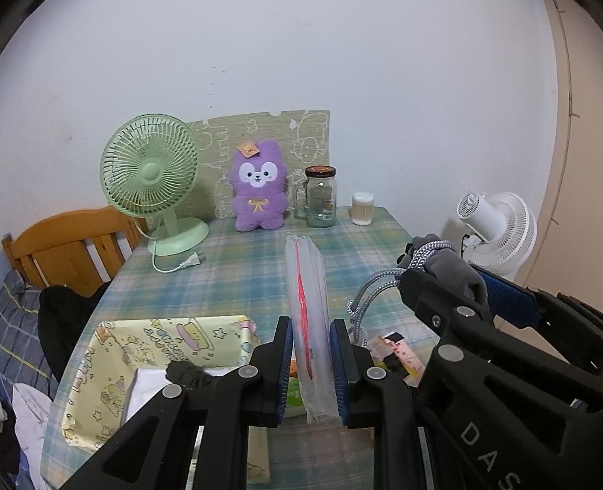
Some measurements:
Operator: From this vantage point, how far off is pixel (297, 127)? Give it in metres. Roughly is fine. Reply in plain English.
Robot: Relative to the camera, pixel (297, 127) sits at a depth of 0.59 metres.
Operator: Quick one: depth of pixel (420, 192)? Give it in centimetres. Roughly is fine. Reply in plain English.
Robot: Looking through the camera, pixel (420, 192) is about 71 centimetres away.
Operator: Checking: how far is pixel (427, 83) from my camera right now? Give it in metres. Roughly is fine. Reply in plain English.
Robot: The depth of pixel (427, 83) is 0.54 metres.
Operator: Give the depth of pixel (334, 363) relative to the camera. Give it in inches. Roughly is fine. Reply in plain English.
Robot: Pixel (334, 363) is at a depth of 4 inches.
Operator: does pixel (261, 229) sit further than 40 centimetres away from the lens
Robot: yes
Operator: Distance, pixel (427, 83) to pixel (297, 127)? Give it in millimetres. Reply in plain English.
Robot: Pixel (297, 127) lies at a distance from pixel (427, 83) of about 406 millimetres.
